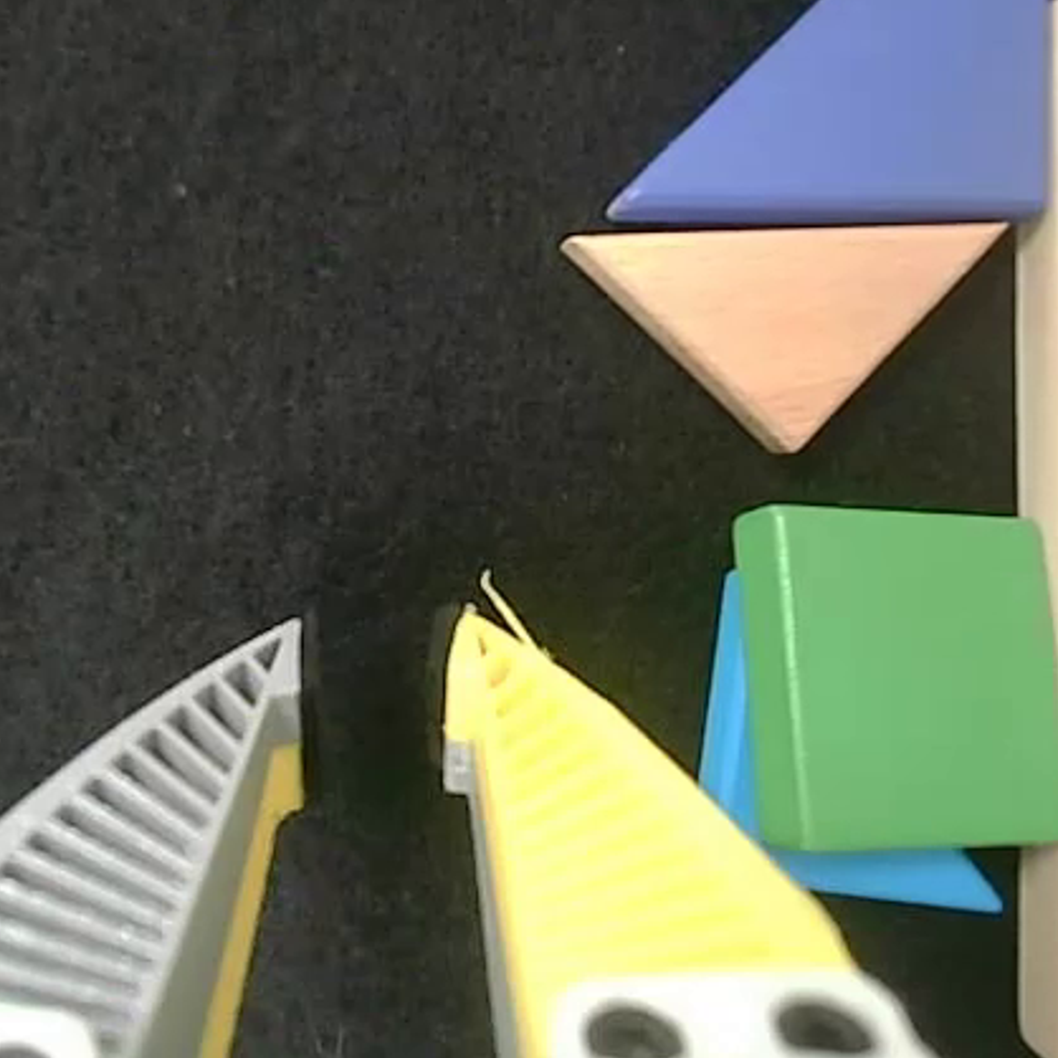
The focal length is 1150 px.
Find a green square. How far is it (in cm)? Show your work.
Location: (899, 677)
Opposite edges: (889, 511), (919, 847)
Size in the image = √((919 − 889)² + (847 − 511)²) = 337 px
True size ≈ 3.5 cm
Depth = focal length × true size / size in the image = 1150 × 3.5 / 337 = 11.9 cm
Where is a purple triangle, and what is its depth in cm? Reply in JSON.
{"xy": [889, 92], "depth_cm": 12.8}
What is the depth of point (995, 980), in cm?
13.6
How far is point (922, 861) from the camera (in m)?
0.12
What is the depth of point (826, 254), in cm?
12.6
